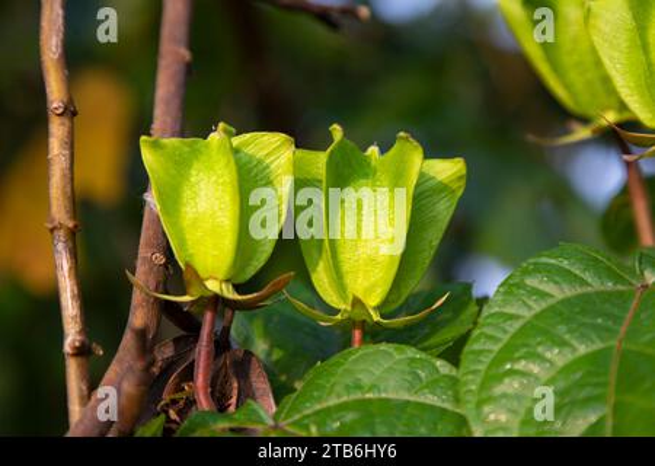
Question: What's the minimum gripper opening that fits around the winged fruit capsule at (371, 224)? A rough figure will do.
Answer: 0.04 meters

Question: What's the distance to the winged fruit capsule at (371, 224) from the camera position? A rough figure will do.
Answer: 0.42 meters

Question: At what distance from the camera does the plant stem at (205, 357) appear? A rough figure will do.
Answer: 0.40 meters

